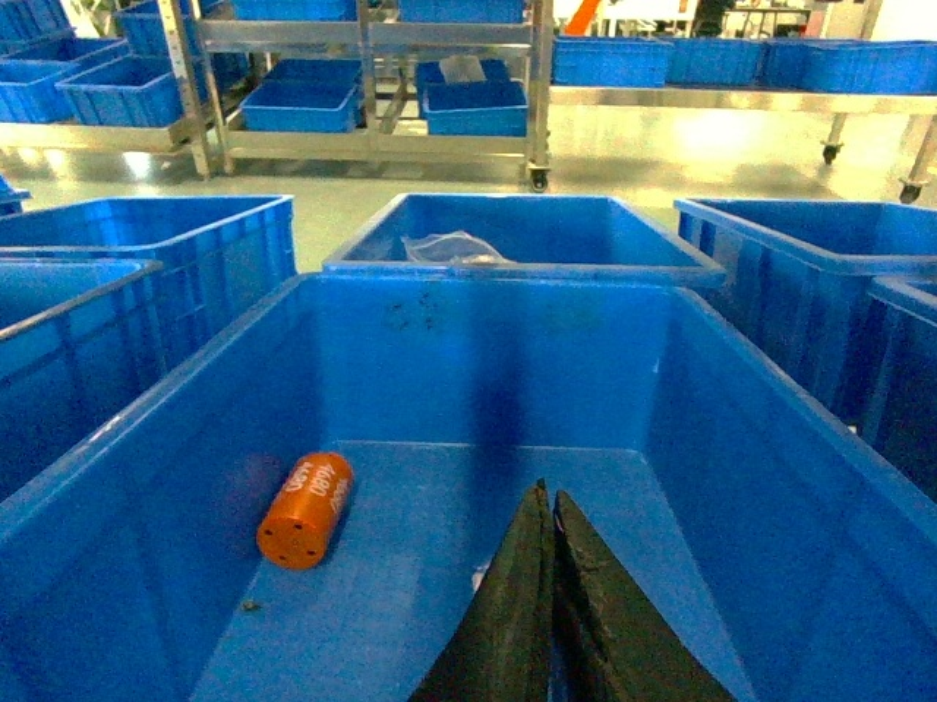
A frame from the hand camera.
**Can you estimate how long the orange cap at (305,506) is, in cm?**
I'd say 8.7 cm.

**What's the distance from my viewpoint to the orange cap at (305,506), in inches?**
15.0 in, roughly.

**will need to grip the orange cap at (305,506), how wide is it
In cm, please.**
It measures about 4.5 cm.

